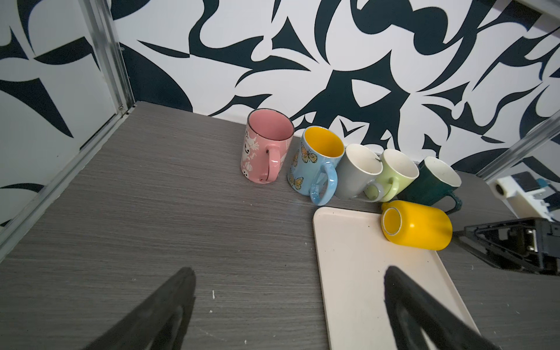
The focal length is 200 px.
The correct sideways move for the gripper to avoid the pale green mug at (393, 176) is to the left.
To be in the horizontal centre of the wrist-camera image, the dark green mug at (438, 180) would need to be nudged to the left.
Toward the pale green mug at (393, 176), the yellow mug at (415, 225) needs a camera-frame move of 0.5 inches left, 3.2 inches up and 1.8 inches forward.
